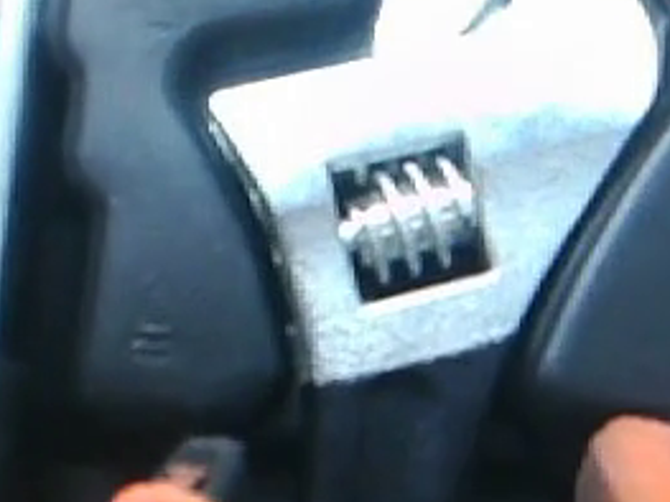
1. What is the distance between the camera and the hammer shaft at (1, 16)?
139mm
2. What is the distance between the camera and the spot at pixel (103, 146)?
138mm
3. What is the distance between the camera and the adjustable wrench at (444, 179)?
139mm
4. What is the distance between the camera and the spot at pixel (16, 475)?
136mm
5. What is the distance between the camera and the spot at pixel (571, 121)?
140mm
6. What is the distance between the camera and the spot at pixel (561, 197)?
139mm
